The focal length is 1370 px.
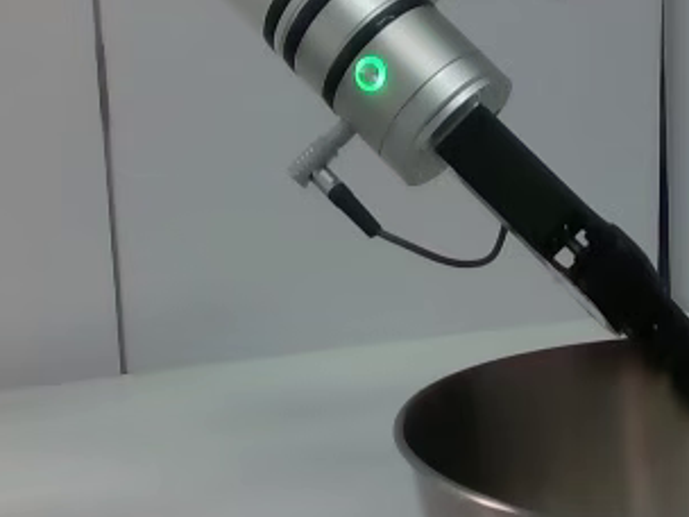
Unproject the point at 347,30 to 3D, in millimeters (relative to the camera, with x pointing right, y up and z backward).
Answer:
(1, 85, -515)

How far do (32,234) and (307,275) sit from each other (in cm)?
17.6

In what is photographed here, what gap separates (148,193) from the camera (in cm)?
85.9

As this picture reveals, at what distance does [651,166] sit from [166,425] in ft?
1.405

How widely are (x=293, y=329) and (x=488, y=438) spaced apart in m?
0.438

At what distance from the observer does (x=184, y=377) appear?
862mm

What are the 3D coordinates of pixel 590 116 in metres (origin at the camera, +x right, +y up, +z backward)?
(0.174, 0.101, -0.964)

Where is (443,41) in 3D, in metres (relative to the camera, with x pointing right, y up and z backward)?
(0.037, 0.081, -0.515)

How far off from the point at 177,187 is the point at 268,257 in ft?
0.246

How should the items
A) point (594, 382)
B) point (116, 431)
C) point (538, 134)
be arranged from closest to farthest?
point (594, 382) < point (116, 431) < point (538, 134)

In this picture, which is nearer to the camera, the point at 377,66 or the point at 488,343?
the point at 377,66

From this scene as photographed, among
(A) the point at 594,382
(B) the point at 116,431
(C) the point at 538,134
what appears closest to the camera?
(A) the point at 594,382

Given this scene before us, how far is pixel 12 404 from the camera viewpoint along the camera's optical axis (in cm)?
81.3

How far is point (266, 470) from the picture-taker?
2.189 feet

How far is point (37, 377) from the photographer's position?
853 millimetres

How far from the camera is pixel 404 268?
3.046 feet

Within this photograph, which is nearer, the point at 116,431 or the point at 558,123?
the point at 116,431

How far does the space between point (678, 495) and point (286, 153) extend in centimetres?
45.3

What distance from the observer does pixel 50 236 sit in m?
0.843

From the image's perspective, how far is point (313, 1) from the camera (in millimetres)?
519

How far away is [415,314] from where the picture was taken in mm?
938

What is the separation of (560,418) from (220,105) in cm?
43.2
